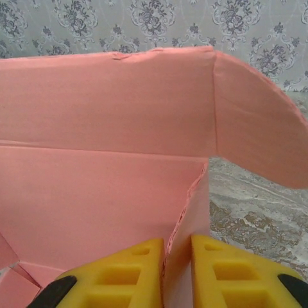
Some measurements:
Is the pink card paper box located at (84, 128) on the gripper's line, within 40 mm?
no

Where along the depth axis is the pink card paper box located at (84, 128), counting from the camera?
I'd estimate 89 mm.

